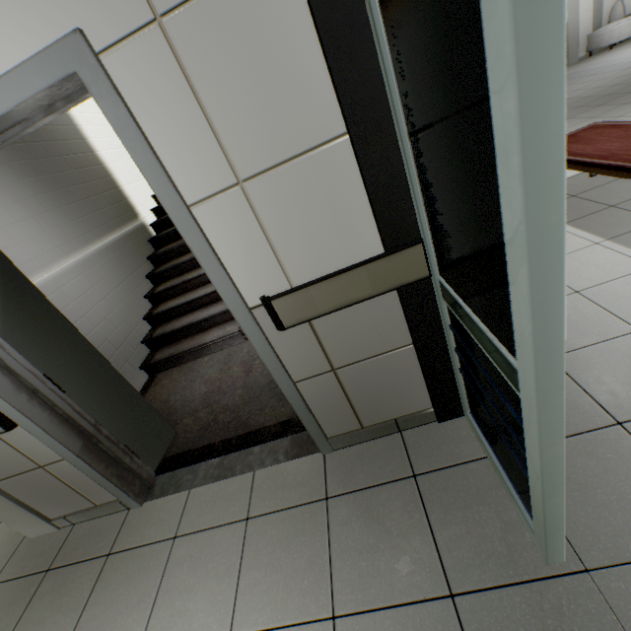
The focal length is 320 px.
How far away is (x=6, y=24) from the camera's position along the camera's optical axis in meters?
0.95

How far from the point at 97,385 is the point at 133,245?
9.42 feet

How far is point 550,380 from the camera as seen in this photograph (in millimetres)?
717

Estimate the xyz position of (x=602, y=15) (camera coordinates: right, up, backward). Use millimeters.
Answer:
(8618, 9003, -9461)

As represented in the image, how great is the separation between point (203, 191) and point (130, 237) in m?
3.95

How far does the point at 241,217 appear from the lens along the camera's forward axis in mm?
1259

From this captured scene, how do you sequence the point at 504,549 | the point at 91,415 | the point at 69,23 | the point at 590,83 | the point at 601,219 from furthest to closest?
the point at 590,83
the point at 601,219
the point at 91,415
the point at 504,549
the point at 69,23

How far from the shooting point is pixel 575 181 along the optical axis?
11.9 ft

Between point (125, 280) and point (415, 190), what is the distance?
159 inches

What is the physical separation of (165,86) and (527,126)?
110 centimetres

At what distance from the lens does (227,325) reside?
3734 mm

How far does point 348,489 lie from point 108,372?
6.16 feet

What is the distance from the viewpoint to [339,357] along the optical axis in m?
1.64

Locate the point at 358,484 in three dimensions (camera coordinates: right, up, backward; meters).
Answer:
(0.24, -0.94, -1.76)

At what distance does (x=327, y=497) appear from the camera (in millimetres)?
1768

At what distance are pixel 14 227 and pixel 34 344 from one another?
1758 millimetres

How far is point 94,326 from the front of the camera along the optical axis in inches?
132

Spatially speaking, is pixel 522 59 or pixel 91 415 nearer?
pixel 522 59

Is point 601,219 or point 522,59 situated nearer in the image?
point 522,59

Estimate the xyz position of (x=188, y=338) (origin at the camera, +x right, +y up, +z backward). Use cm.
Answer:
(-156, -28, -387)

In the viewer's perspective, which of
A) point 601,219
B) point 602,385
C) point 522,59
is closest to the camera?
point 522,59

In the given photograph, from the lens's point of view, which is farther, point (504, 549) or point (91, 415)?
point (91, 415)

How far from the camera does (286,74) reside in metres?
1.03
